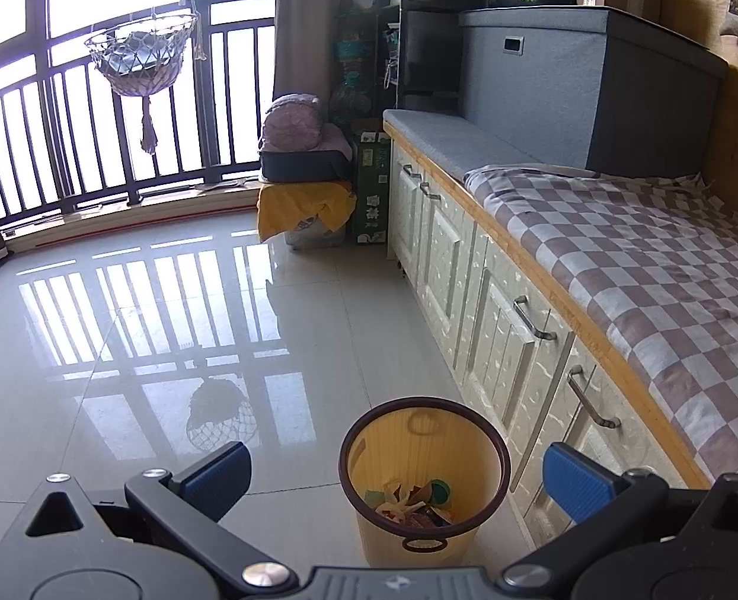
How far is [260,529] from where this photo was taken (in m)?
0.74

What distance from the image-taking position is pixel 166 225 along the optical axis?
1984 mm

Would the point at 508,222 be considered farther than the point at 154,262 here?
No

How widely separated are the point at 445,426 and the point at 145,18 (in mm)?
2074

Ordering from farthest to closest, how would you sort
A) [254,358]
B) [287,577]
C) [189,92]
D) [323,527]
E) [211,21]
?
[189,92] → [211,21] → [254,358] → [323,527] → [287,577]

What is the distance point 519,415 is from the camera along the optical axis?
27.03 inches

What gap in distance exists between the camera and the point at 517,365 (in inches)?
27.09

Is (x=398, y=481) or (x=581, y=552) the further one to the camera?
(x=398, y=481)

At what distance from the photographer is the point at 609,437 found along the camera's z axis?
45.0cm

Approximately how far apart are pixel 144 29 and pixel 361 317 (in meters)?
1.33

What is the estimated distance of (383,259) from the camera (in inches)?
63.69

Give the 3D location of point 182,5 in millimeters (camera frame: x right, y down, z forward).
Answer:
(-853, -1342, 1540)

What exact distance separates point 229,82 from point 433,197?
1.36 m

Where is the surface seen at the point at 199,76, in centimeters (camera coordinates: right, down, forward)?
(-78.8, -104.4, 175.2)

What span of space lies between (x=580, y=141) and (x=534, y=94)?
0.21m

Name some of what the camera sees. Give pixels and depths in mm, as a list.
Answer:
- dark tray [303,168]: 1475 mm
- yellow waste bin [424,432]: 714 mm
- large grey storage box [587,88]: 690 mm

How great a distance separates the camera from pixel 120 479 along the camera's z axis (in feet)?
2.68

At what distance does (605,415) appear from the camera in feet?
1.49
